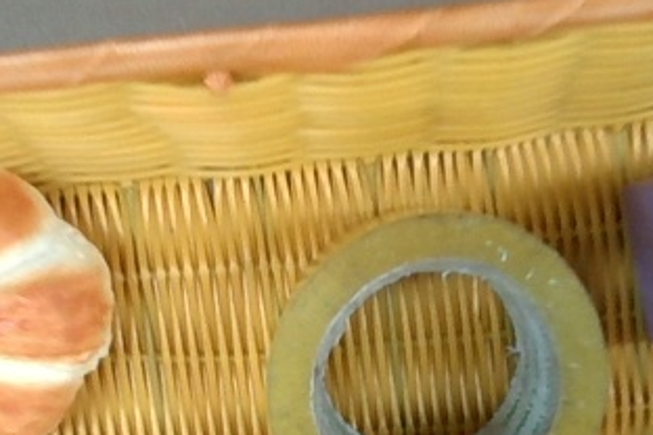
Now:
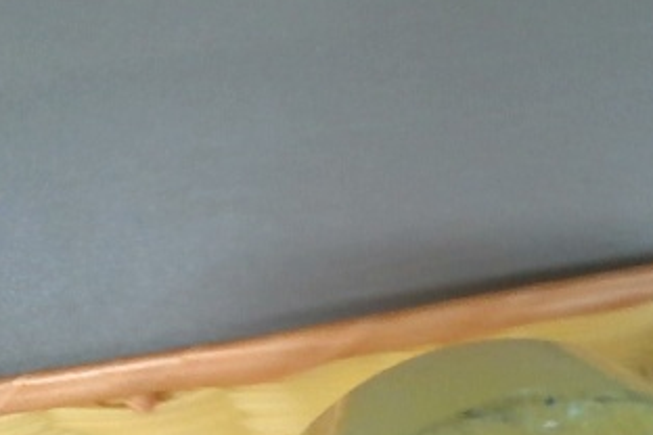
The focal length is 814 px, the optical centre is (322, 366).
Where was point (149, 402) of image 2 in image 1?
[226, 82]
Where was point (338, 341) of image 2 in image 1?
[405, 29]
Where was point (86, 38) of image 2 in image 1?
out of view
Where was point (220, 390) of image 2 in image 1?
[291, 76]
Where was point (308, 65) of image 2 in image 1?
out of view
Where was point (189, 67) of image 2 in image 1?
out of view
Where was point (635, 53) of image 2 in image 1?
out of view
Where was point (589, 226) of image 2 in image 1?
out of view
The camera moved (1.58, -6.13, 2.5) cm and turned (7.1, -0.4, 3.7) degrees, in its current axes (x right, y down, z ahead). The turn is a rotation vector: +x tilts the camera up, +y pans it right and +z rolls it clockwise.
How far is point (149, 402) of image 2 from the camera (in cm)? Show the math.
Same point in image 1: (226, 82)
Lens distortion: small
Corrected for the turn = (226, 82) rotated by (-7.1, 0.4, -3.7) degrees = (221, 197)
Parallax in y = 197 - 402 = -205 px
Pixels from centre = 197 - 366 = -169 px
Depth = (focal length * move down - pixels from centre * move ahead) / parallax = (814 * (-6.13) - (-169) * 2.5) / (-205) = (-4989.82 - (-422.5)) / (-205) = -4567.32 / (-205) = 22.3 cm
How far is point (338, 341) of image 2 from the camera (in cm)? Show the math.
Same point in image 1: (405, 29)
Lens distortion: small
Corrected for the turn = (405, 29) rotated by (-7.1, 0.4, -3.7) degrees = (389, 137)
Parallax in y = 137 - 341 = -204 px
Pixels from centre = 137 - 366 = -229 px
Depth = (focal length * move down - pixels from centre * move ahead) / parallax = (814 * (-6.13) - (-229) * 2.5) / (-204) = (-4989.82 - (-572.5)) / (-204) = -4417.32 / (-204) = 21.7 cm
